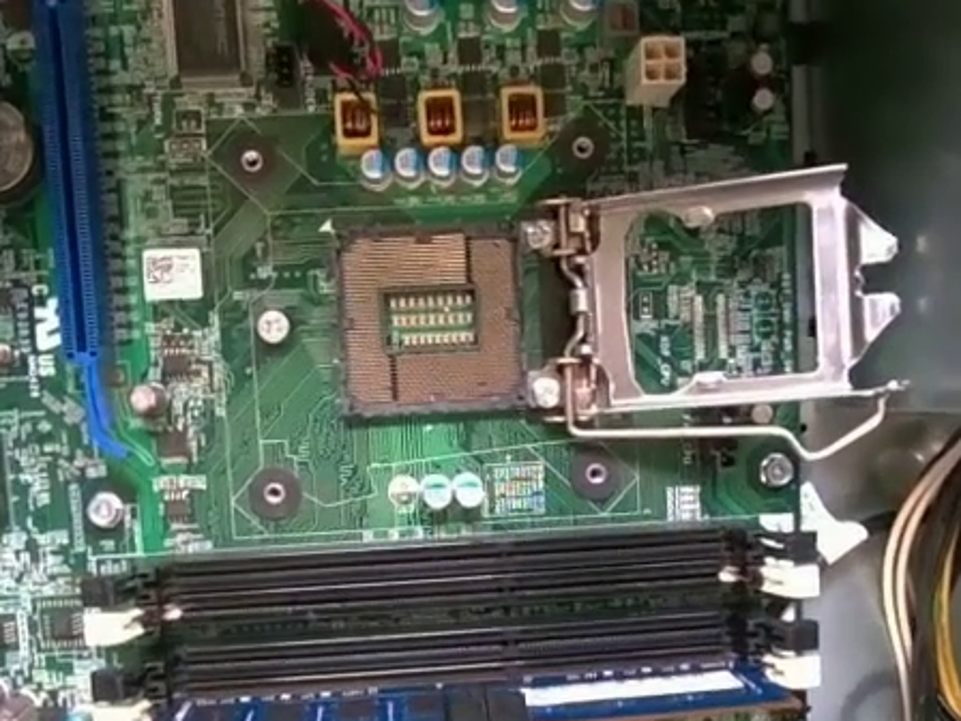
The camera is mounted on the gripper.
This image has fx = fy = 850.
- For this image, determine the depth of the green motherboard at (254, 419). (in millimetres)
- 195 mm
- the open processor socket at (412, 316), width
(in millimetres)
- 40 mm
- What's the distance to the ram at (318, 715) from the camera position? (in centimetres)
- 18.2 cm
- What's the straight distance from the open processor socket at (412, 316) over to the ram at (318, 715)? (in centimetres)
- 9.1 cm
